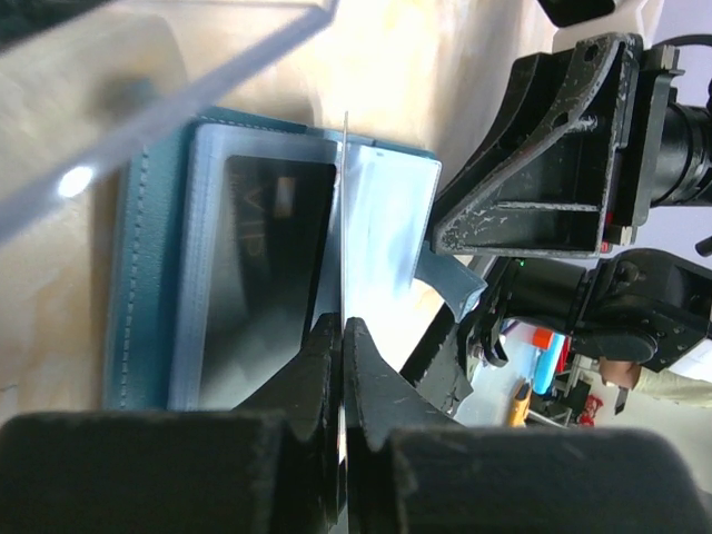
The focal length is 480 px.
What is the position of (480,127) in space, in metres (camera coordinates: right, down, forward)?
(0.074, -0.084, 0.290)

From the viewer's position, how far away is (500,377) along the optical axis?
2.032ft

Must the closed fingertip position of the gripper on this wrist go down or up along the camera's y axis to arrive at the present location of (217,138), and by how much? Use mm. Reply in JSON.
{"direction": "up", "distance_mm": 49}

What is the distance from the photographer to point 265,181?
5.18 inches

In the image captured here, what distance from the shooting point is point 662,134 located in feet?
0.785

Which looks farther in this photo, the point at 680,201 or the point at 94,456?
the point at 680,201

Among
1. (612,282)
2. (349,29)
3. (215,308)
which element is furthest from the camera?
(612,282)

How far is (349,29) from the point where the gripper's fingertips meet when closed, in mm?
96

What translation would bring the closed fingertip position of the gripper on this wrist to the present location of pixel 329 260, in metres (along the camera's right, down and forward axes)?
(-0.004, -0.021, 0.018)

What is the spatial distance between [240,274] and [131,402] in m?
0.043

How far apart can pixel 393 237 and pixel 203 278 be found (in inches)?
3.84

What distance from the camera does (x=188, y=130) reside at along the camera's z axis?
0.361 feet

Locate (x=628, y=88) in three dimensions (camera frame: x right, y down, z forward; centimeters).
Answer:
(12.1, -8.0, 21.6)

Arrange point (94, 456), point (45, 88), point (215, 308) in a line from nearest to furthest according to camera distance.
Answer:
point (94, 456)
point (45, 88)
point (215, 308)

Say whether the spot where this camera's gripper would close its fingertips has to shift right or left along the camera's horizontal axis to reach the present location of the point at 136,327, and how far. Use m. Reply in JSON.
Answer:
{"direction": "left", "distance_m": 0.047}

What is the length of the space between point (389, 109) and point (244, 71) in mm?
83

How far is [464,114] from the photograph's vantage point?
0.261 m

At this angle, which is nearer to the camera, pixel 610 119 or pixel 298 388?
pixel 298 388

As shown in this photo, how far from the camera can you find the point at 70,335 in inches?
3.98

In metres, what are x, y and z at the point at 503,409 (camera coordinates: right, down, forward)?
(0.219, 0.213, 0.723)

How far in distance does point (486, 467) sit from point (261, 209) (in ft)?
0.369

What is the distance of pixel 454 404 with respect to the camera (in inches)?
15.65

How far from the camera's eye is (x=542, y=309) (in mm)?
412

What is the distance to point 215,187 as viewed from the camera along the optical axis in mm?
116

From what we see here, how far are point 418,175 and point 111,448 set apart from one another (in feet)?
0.592

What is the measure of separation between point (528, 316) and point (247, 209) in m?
0.349

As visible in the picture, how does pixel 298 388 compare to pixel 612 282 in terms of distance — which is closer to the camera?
pixel 298 388
